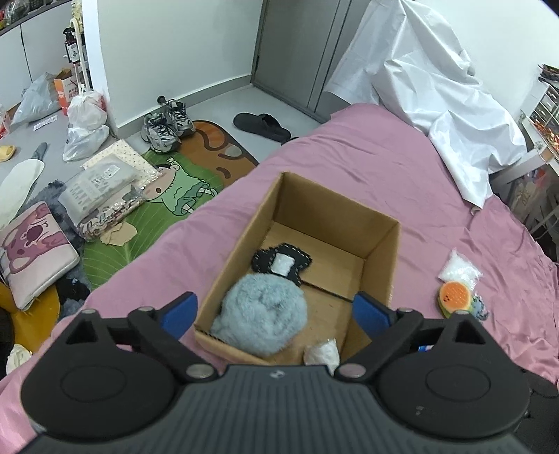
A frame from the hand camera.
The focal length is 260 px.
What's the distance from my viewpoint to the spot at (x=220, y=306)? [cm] Roughly 24.2 cm
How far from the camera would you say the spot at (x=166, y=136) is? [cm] Roughly 97.6 cm
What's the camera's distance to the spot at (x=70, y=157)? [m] Roughly 0.881 m
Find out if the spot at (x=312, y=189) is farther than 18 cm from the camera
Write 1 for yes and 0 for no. 1
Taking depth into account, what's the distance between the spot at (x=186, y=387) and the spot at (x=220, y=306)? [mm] Roughly 195 mm
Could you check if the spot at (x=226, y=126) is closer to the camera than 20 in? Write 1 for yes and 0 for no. 0
